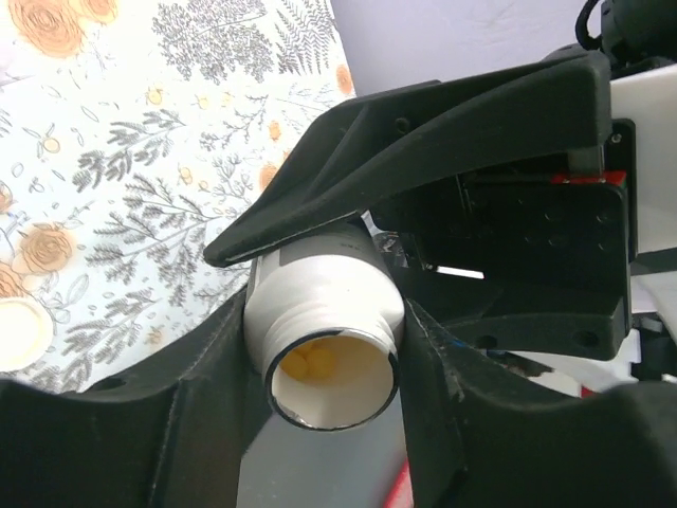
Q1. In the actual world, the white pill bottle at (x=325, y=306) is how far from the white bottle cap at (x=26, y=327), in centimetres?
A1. 21.9

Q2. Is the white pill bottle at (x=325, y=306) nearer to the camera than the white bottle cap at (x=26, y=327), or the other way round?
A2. white pill bottle

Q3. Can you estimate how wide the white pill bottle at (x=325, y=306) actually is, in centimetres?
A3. 4.8

